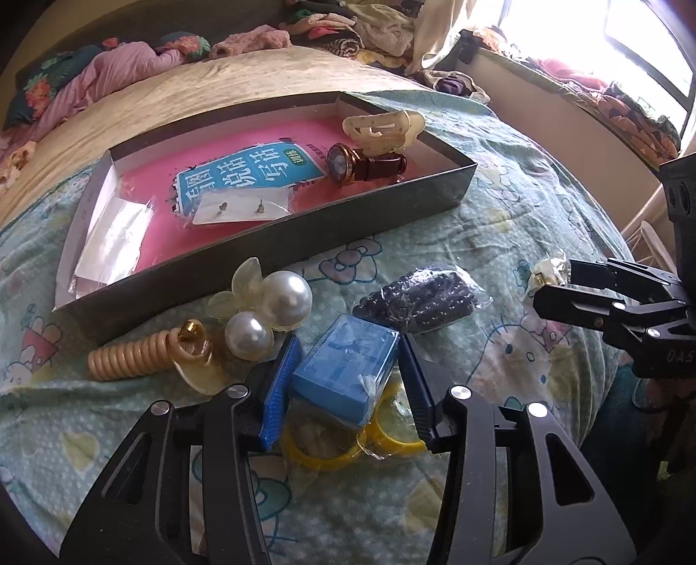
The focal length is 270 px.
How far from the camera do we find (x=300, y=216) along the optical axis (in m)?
0.124

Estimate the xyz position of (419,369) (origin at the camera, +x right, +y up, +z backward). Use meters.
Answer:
(0.026, -0.033, -0.090)

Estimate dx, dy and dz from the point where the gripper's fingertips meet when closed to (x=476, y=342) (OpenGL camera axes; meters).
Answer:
(0.077, -0.004, -0.013)

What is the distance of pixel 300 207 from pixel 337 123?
0.183m

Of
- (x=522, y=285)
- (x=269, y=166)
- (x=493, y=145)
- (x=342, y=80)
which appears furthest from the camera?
(x=342, y=80)

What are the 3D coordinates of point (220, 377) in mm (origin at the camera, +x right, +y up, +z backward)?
(-58, -46, -107)

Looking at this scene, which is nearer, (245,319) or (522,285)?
(245,319)

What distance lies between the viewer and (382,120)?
193 millimetres

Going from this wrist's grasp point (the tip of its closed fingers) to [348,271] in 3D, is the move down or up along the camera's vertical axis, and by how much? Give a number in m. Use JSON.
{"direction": "up", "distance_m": 0.038}

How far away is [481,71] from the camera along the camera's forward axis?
3.997 feet

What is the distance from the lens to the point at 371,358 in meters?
0.097

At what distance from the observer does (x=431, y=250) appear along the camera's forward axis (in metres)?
0.179

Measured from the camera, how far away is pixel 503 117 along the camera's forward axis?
4.156 feet

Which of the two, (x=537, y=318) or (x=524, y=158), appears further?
(x=524, y=158)

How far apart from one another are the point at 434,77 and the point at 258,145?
1.495 metres

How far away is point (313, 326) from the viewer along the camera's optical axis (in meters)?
0.131

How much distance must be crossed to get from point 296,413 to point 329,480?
0.112ft

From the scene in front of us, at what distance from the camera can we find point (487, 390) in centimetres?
12.6

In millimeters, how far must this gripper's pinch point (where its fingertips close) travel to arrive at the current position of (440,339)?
55

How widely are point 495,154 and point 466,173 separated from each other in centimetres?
18.8

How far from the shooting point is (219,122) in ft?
0.794

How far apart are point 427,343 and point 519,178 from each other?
0.900 ft

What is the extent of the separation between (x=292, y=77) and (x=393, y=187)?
1.875ft

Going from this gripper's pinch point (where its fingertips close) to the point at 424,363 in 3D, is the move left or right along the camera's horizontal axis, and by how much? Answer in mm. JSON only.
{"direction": "right", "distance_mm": 29}

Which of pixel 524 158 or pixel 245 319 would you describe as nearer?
pixel 245 319

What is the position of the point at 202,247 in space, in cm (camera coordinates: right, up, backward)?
(-6.3, 1.3, -10.4)

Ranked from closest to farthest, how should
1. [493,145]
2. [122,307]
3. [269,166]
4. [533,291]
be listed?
1. [122,307]
2. [533,291]
3. [269,166]
4. [493,145]
